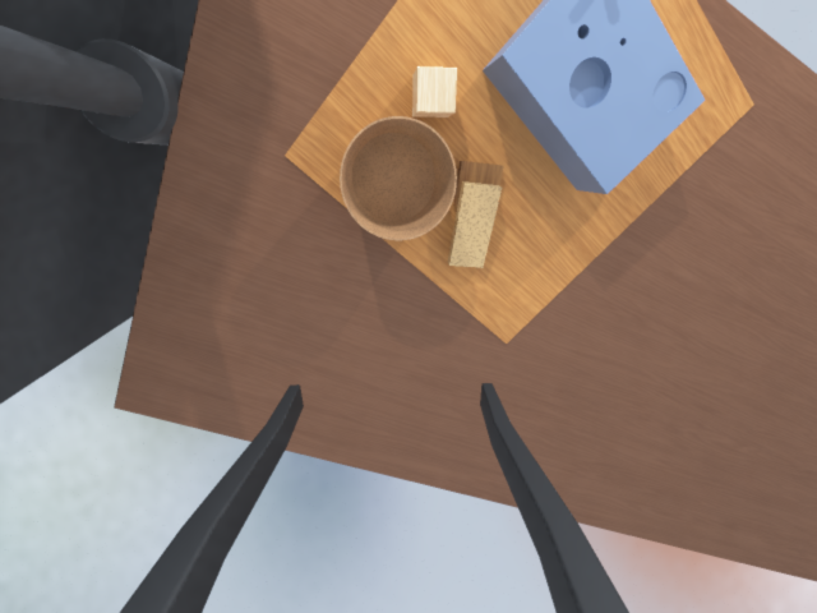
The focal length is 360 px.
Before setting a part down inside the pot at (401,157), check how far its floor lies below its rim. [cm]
7.2

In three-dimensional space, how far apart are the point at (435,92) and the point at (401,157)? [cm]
7.9

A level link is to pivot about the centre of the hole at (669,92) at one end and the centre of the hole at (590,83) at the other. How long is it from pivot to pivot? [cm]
8.9

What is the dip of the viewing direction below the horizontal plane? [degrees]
67

